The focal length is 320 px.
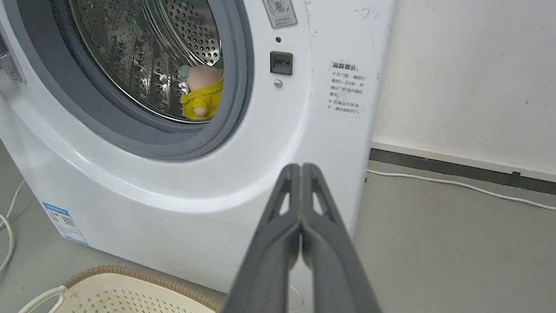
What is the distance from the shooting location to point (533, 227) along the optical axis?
72.5 cm

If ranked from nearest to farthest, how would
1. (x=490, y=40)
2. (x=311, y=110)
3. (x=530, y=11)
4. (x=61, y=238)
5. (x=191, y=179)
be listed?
(x=311, y=110) → (x=191, y=179) → (x=530, y=11) → (x=490, y=40) → (x=61, y=238)

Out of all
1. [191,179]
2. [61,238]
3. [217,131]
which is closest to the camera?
[217,131]

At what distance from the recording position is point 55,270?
689 millimetres

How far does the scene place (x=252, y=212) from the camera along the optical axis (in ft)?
1.403

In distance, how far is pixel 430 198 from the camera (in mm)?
818

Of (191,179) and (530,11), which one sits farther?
(530,11)

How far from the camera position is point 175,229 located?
524mm

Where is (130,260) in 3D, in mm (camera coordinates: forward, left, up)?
(664, 304, -215)

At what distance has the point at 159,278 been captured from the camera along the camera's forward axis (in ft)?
1.635

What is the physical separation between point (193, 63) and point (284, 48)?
1.096 feet

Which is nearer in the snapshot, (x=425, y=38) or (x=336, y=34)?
(x=336, y=34)

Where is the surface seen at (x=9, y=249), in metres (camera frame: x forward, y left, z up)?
(0.733, 0.614, -0.213)

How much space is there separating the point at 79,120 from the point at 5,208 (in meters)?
0.587

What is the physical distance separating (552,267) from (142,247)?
0.851 metres

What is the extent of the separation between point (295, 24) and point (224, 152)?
0.191m

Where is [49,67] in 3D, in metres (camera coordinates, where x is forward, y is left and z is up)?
(0.445, 0.317, 0.123)

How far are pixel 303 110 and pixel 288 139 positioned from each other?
4.5 centimetres

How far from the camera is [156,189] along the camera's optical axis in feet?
1.676

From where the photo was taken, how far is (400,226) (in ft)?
2.476

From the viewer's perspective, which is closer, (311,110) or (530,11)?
(311,110)

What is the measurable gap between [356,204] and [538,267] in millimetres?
583

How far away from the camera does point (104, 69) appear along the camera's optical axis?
52.5 cm
